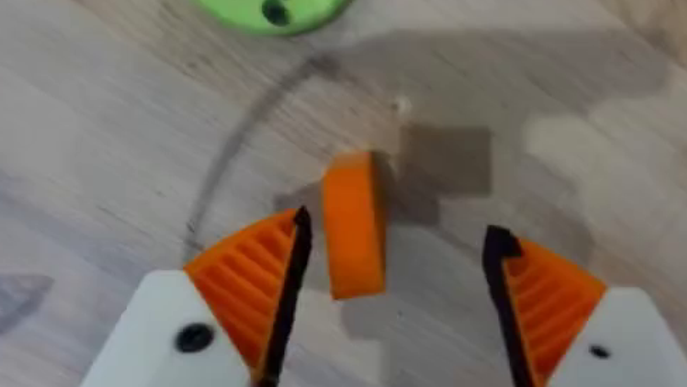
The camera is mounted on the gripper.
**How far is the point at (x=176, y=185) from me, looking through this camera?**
27.1 cm, roughly.

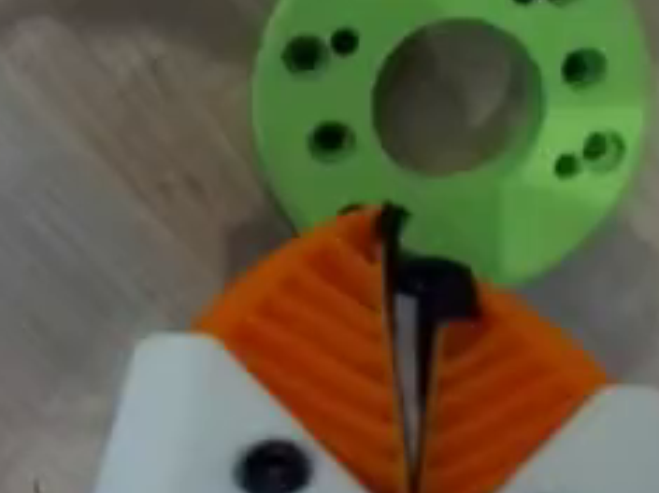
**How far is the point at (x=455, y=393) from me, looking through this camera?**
16.7 cm, roughly.

